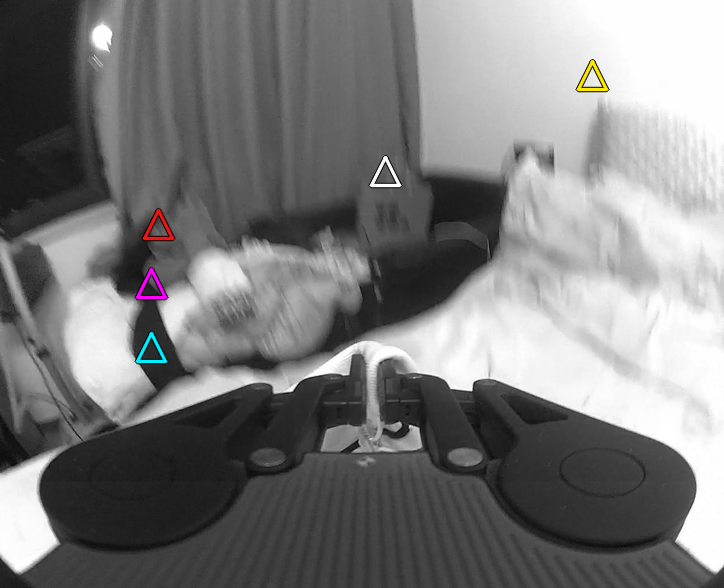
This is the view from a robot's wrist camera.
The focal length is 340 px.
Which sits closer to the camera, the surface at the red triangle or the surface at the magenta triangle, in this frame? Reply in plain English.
The surface at the magenta triangle, by the look of it.
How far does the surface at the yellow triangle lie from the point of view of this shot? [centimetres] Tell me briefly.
Estimated at 89.3 centimetres.
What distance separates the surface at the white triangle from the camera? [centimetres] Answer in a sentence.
I'd say 167.4 centimetres.
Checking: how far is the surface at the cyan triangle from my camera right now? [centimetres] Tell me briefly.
Roughly 73.3 centimetres from the viewpoint.
